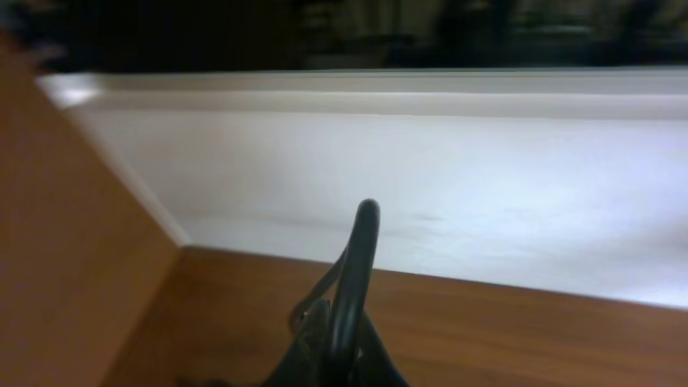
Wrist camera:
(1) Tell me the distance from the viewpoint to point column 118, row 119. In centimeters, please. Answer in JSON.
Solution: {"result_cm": 50.8}
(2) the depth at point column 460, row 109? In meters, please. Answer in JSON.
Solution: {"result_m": 0.387}
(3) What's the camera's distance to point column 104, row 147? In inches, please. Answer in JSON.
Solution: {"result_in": 22.3}
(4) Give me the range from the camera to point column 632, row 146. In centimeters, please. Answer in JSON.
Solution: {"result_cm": 37.2}
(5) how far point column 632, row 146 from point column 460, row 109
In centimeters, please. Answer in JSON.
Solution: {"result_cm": 18.8}
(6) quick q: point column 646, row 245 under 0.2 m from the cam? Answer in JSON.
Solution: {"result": false}
